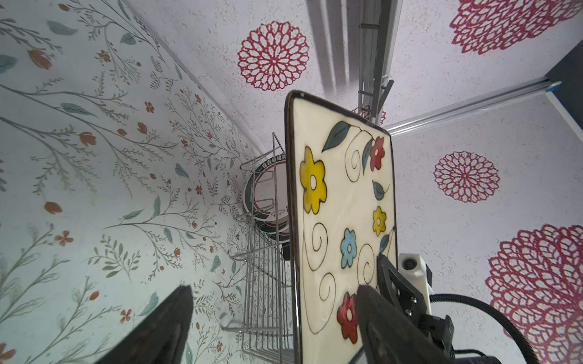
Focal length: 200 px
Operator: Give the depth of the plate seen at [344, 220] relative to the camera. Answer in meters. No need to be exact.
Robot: 0.19 m.
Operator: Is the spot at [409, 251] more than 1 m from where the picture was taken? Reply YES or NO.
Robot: NO.
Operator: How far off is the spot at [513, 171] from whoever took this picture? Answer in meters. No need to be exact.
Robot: 0.64 m.
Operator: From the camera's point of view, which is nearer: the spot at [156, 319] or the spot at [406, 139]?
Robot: The spot at [156, 319].
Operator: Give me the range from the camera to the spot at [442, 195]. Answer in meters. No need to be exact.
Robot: 0.69 m.
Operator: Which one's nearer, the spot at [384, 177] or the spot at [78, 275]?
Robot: The spot at [78, 275].
